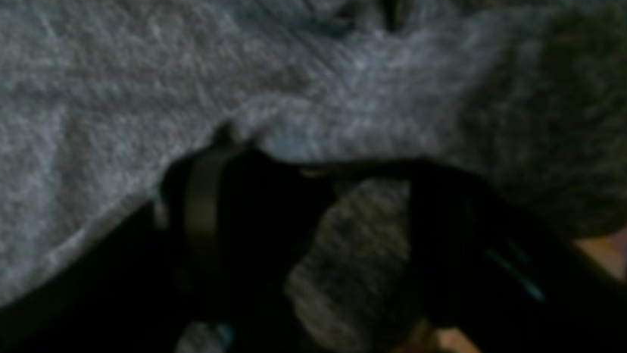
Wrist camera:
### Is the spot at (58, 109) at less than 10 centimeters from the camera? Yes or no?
No.

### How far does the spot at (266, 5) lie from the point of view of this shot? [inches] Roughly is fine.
5 inches.

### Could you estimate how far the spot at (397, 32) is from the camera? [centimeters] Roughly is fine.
12 centimeters.

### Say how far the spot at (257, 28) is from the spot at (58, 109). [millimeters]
75 millimeters.

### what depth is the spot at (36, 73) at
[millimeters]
154 millimeters.

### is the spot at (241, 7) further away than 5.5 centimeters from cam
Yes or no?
Yes.

